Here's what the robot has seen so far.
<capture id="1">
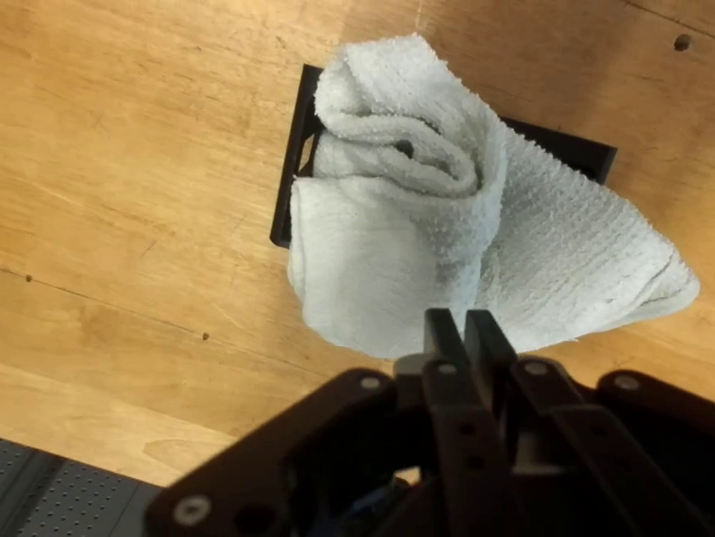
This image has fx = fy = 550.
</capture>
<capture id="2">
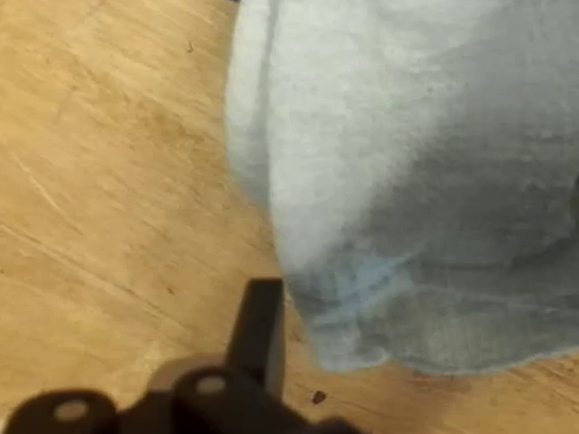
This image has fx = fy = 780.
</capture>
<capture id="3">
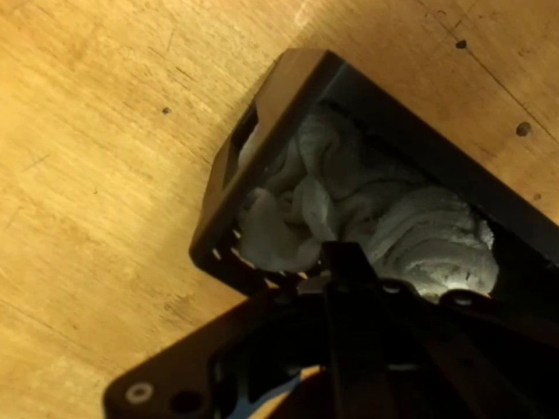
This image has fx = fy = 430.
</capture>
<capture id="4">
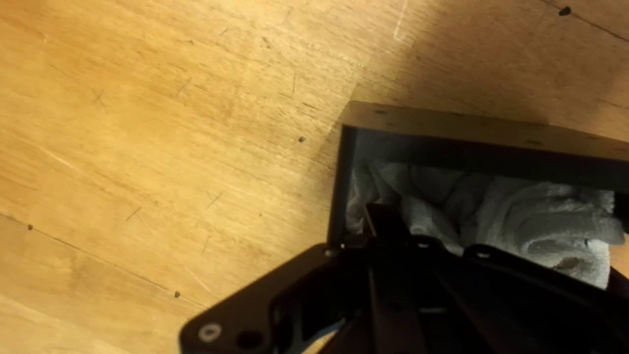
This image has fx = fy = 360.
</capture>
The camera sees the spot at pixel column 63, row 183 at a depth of 28.5 cm.
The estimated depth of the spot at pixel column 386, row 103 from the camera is 24.2 cm.
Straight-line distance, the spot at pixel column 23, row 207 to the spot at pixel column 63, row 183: 4.6 cm.
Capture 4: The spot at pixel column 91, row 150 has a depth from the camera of 27.5 cm.
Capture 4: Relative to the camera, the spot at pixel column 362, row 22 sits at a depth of 23.0 cm.
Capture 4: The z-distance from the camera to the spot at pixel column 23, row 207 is 29.5 cm.
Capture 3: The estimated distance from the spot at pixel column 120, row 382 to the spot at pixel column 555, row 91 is 29.8 cm.
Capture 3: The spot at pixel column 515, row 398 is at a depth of 7.7 cm.
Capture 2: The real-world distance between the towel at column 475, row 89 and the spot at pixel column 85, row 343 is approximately 23.4 cm.
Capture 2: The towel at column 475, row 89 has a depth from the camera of 14.3 cm.
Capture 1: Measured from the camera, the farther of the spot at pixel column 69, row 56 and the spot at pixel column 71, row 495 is the spot at pixel column 71, row 495.
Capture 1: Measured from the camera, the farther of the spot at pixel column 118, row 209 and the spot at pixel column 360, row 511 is the spot at pixel column 118, row 209.
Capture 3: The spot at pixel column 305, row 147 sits 19.6 cm from the camera.
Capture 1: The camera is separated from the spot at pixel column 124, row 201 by 37.8 cm.
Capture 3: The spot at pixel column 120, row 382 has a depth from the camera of 8.7 cm.
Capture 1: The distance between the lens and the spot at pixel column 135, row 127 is 36.1 cm.
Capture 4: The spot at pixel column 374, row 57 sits 23.5 cm from the camera.
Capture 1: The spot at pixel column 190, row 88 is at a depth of 35.1 cm.
